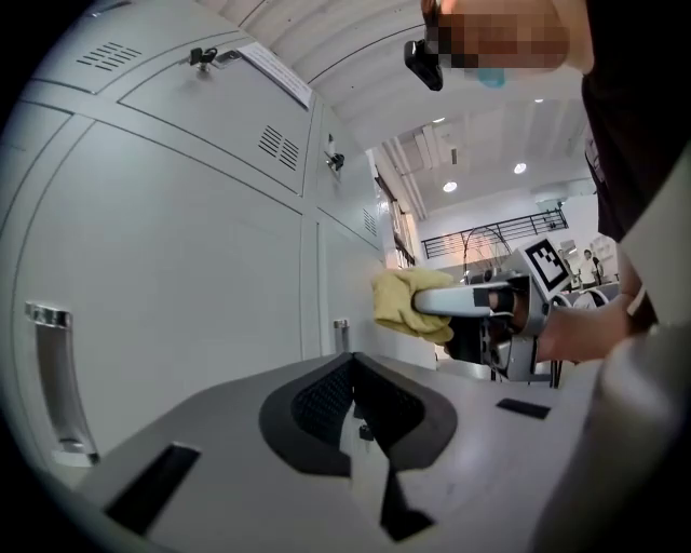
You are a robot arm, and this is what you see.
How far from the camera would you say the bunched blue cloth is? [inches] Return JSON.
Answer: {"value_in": null}
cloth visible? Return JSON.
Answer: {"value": true}
